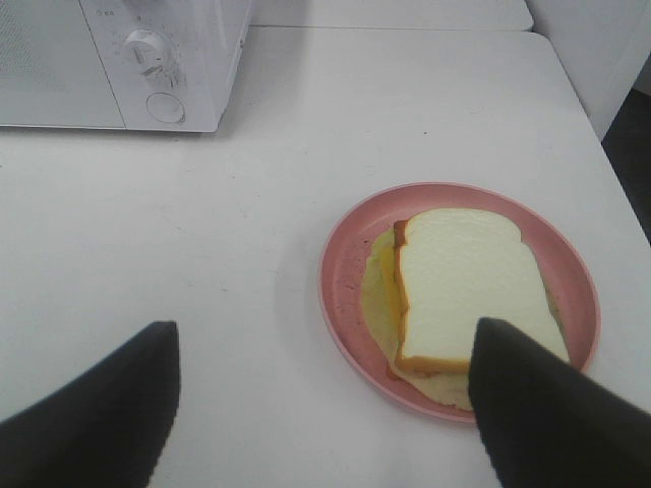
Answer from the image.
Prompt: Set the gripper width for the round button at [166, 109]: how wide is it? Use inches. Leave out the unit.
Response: 1.4

